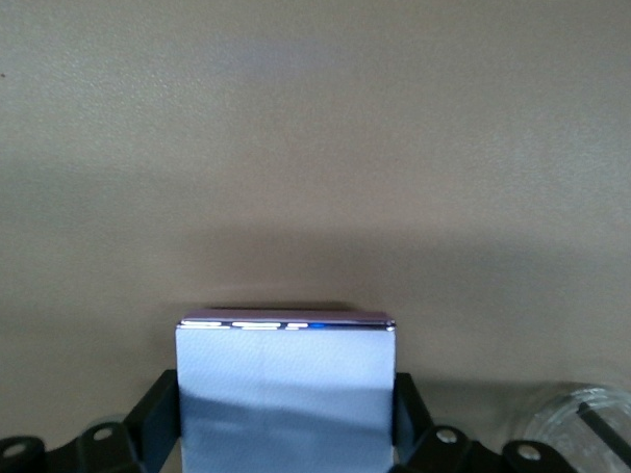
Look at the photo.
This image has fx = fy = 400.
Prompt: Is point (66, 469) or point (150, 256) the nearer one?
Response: point (66, 469)

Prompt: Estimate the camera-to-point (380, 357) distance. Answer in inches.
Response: 5.3

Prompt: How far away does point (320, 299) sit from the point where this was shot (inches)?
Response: 6.1

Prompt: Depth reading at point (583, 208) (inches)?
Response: 6.2

